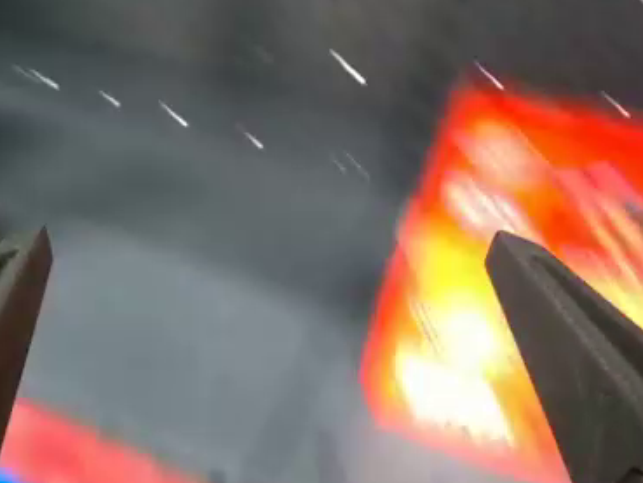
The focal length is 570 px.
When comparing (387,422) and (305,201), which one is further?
(305,201)

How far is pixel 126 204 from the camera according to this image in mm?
404

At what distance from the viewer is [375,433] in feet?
0.957

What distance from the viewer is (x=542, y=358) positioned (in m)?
0.107

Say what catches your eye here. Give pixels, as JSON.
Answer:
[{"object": "orange box", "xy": [509, 354]}]

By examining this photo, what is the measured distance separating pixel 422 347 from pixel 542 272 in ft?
0.566

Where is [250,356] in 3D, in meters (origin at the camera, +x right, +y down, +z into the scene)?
(-0.041, 0.065, 0.319)

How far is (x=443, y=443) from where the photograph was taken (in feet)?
0.957

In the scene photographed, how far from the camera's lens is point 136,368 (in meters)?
0.306

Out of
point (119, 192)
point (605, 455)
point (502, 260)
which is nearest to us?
point (605, 455)

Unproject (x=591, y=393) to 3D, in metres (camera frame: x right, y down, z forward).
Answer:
(0.040, 0.023, 0.091)

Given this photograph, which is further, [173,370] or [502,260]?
[173,370]

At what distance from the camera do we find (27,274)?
4.00 inches

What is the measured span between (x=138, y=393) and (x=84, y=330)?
57mm

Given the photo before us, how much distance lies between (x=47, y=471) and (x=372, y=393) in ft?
0.571

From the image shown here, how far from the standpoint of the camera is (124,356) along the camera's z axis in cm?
31.0

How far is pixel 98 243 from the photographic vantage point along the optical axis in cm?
37.3
